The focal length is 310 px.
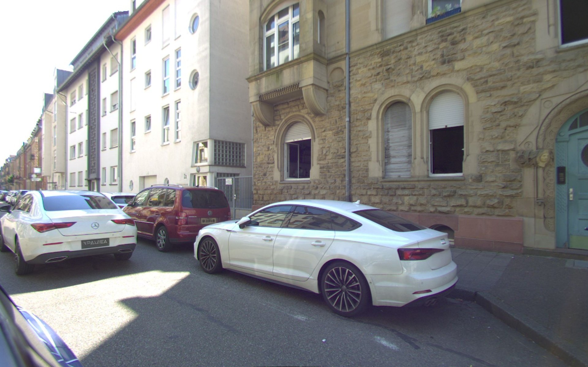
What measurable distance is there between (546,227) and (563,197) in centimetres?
73

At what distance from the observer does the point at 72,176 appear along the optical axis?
107 ft

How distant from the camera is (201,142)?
15070 mm

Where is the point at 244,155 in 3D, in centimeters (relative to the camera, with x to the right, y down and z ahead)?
(-233, -136, 1584)

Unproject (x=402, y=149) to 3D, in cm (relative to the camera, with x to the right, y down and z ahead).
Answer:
(304, -87, 824)

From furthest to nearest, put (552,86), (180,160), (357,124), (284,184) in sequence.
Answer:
1. (180,160)
2. (284,184)
3. (357,124)
4. (552,86)

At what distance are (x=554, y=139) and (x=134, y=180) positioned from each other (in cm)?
2134

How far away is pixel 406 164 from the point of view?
26.7ft

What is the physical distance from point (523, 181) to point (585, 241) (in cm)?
155

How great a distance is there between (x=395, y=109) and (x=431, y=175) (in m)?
2.04

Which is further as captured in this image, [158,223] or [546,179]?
[158,223]

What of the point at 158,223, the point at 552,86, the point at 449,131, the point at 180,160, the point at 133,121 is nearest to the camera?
the point at 552,86

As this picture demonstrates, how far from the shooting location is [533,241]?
20.3 ft

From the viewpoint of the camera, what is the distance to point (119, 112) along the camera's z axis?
2260 cm

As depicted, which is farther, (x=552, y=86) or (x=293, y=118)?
(x=293, y=118)

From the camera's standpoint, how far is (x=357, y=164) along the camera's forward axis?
890cm

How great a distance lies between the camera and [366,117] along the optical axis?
8692mm

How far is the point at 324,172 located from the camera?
32.1 feet

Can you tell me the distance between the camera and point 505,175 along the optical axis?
21.3 feet

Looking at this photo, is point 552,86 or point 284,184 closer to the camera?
point 552,86

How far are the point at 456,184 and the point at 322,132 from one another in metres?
4.20

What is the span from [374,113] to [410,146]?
1.37 m

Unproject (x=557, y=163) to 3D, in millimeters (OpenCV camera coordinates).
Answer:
(5363, -372, 6110)
